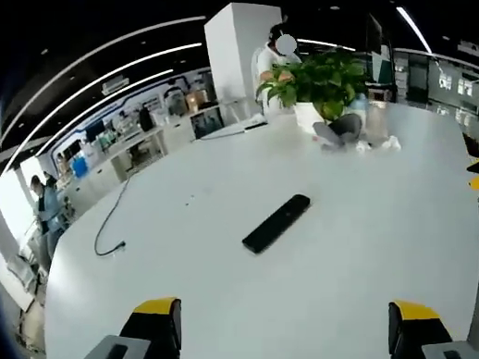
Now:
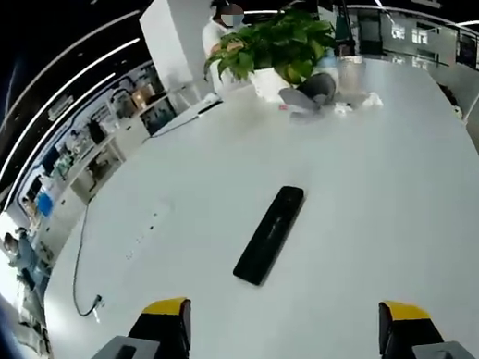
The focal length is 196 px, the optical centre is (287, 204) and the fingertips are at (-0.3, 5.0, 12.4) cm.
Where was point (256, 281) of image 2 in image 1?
[257, 250]
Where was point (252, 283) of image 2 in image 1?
[254, 251]
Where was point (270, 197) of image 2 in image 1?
[286, 200]
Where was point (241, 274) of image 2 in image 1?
[248, 242]
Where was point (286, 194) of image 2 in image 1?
[297, 199]
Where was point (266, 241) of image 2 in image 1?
[273, 225]
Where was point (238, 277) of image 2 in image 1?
[244, 243]
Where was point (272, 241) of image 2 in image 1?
[278, 226]
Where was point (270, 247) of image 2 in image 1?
[275, 230]
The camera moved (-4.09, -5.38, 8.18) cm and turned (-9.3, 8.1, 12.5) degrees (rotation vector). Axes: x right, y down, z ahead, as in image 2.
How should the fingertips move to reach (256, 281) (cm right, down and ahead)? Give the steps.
In image 1: (257, 250)
Lens distortion: too large to triangulate
Estimated depth ≈ 21.3 cm
Right of the camera ≈ -3.6 cm
Down from the camera ≈ 8.9 cm
From the fingertips = (right, down, depth) − fingertips = (-3.6, 8.9, 21.3) − (-0.3, 5.0, 12.4) = (-3.3, 3.9, 8.9) cm
If I closed now, would that point be between the fingertips? no
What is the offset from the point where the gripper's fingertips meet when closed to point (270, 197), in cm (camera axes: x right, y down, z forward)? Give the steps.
In image 1: (286, 200)
Lens distortion: small
Without the rotation = (286, 200) rotated by (9.3, -8.1, -12.5) degrees = (254, 171)
Parallax in y = 171 − 197 = -26 px
Pixels from centre = 171 − 204 = -33 px
Depth = (focal length × move down − pixels from centre × move ahead) / parallax = (196 × (-5.38) − (-33) × 8.18) / (-26) = (-1054.48 − (-269.94)) / (-26) = -784.54 / (-26) = 30.2 cm
Right of the camera = (x − centre x) × depth / focal length = (270 − 287) × 30.2 / 196 = -2.6 cm
Down from the camera = (y − centre y) × depth / focal length = (197 − 204) × 30.2 / 196 = -1.1 cm
From the fingertips = (right, down, depth) − fingertips = (-2.6, -1.1, 30.2) − (-0.3, 5.0, 12.4) = (-2.3, -6.1, 17.8) cm
If I closed now, would that point be between the fingertips? no
